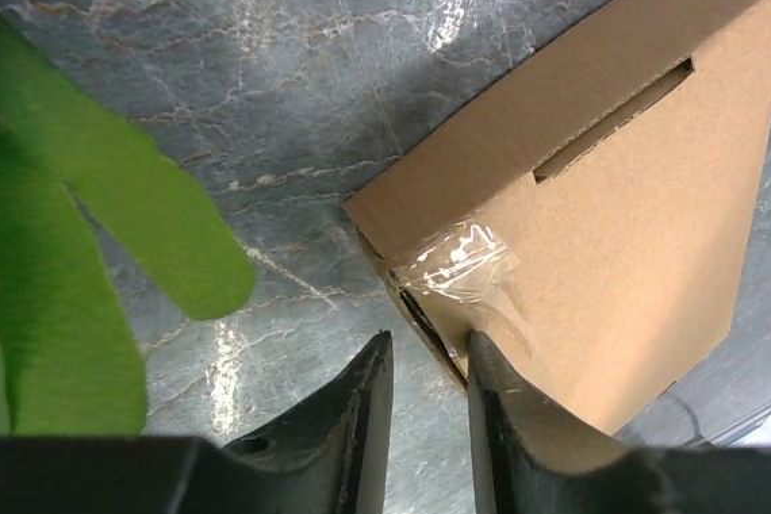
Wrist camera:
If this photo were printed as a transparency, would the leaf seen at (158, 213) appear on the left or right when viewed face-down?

right

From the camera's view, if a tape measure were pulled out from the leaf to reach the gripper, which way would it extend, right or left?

right

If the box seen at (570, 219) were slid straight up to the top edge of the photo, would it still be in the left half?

no

